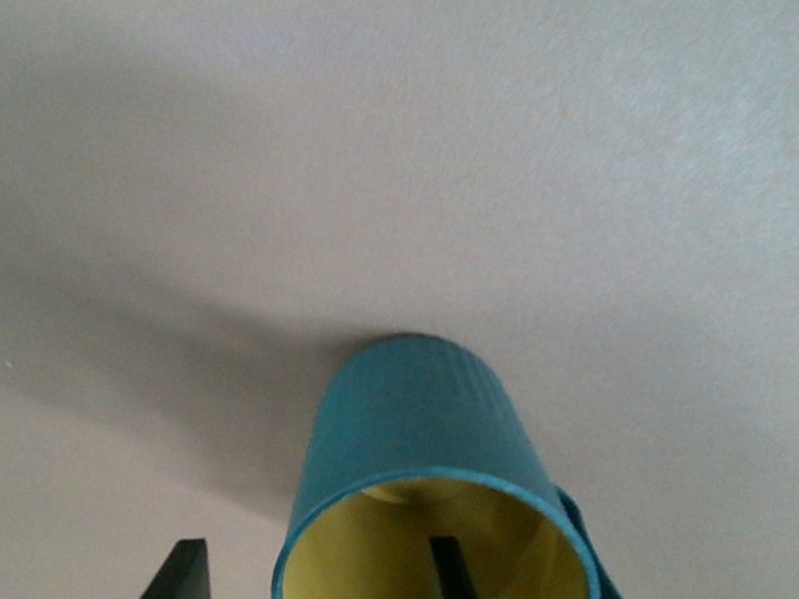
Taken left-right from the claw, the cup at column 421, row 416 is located 0.028 metres right.
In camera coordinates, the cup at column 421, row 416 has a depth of 0.172 metres.
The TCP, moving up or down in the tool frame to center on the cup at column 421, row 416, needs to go 0.037 metres up.
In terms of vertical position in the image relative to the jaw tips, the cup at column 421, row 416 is further up.
